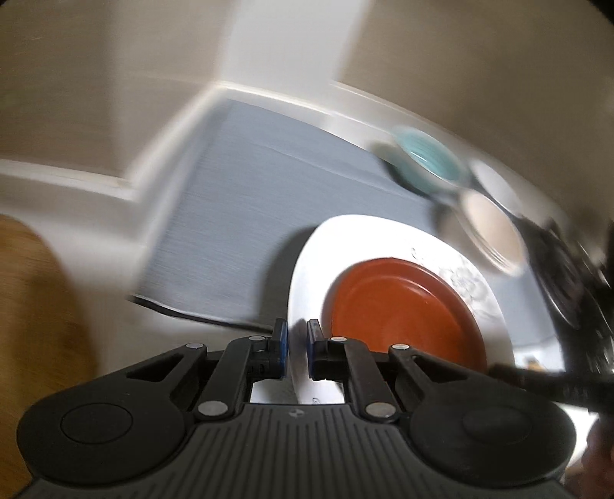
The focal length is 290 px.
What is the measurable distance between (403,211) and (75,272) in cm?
36.6

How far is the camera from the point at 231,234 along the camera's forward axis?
0.790ft

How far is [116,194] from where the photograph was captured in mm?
179

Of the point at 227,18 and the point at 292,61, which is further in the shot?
the point at 292,61

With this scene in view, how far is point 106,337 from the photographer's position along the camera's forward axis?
16.8 centimetres

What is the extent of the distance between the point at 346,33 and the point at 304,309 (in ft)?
1.066

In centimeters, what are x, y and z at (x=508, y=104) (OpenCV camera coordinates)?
(42.2, -31.5, 42.5)

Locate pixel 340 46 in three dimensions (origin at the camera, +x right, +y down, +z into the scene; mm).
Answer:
(43, -261, 289)

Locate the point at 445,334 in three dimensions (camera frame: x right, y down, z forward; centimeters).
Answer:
(11.8, 6.6, 21.7)

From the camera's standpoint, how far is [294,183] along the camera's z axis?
0.308 meters

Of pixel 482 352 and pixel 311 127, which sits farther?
pixel 311 127

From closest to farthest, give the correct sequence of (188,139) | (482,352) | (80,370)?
(80,370), (482,352), (188,139)

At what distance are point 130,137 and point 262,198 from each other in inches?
5.56

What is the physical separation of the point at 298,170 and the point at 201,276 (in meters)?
0.175

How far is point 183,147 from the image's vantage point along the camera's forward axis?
0.261 metres

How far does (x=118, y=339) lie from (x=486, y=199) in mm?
460

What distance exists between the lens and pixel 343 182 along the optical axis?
1.121 feet

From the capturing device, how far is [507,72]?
0.373m

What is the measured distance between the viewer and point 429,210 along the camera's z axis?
37.5cm

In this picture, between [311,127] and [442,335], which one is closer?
[442,335]

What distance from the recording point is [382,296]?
0.706ft

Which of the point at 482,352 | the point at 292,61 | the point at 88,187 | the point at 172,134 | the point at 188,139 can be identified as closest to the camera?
the point at 88,187

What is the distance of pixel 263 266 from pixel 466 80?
514mm
